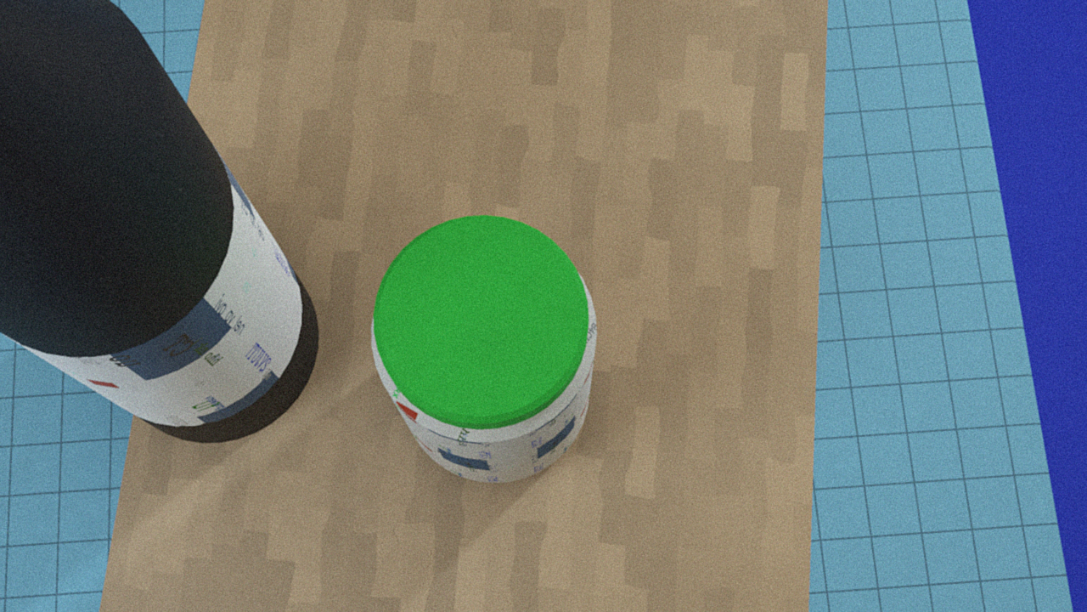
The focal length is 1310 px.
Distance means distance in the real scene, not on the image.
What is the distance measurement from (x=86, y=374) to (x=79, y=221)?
116 mm

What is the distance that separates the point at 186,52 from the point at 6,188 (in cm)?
30.6

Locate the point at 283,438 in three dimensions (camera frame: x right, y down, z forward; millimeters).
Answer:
(-109, 55, 550)

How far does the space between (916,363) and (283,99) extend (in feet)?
0.989

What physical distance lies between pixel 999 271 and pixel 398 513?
0.908 feet

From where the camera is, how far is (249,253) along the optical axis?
1.420 ft

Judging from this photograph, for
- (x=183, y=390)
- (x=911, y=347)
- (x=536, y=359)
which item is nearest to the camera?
(x=536, y=359)

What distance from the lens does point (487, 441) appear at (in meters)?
0.444

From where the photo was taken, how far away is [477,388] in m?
0.429

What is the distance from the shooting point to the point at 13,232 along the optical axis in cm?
31.6

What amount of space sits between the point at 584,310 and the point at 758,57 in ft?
0.699

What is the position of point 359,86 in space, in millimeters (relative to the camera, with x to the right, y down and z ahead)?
(-83, -99, 593)

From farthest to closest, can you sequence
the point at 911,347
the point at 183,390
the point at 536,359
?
1. the point at 911,347
2. the point at 183,390
3. the point at 536,359

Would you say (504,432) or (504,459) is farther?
(504,459)

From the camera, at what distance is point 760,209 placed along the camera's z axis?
1.889ft

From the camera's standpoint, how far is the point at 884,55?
59.5 cm

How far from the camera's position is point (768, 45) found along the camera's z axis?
0.597 m

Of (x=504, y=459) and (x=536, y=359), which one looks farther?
(x=504, y=459)

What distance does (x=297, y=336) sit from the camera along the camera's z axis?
20.42 inches

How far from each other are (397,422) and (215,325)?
0.139 meters

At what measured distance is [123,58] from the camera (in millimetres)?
330

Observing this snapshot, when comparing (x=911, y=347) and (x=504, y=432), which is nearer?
(x=504, y=432)

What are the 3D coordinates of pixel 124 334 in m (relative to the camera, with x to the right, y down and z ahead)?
(-0.124, 0.008, 0.388)
